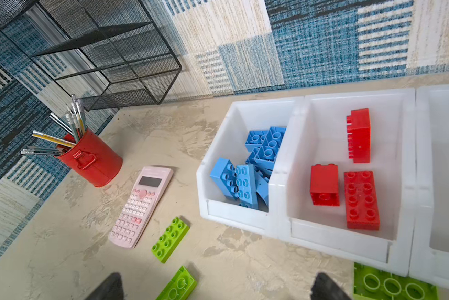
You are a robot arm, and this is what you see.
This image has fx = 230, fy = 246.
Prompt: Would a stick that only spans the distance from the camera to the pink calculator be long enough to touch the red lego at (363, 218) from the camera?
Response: yes

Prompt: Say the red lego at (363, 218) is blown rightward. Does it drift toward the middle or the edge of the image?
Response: the edge

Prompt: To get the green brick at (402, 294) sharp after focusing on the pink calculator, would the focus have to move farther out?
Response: no

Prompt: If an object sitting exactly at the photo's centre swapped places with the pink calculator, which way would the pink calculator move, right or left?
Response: right

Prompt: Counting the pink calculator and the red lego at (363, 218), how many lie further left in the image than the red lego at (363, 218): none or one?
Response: one

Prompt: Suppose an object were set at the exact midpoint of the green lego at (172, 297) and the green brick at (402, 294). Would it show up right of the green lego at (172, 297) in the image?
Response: yes

